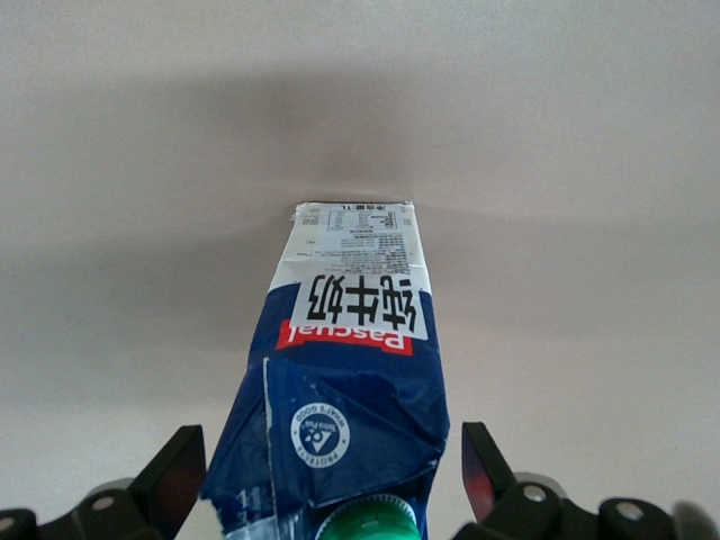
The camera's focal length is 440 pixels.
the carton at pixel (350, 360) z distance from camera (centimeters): 14.2
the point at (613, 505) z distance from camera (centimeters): 9.8
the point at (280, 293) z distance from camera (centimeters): 17.8
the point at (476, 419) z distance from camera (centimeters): 36.5
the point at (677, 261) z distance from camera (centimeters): 29.4
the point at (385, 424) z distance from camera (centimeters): 12.8
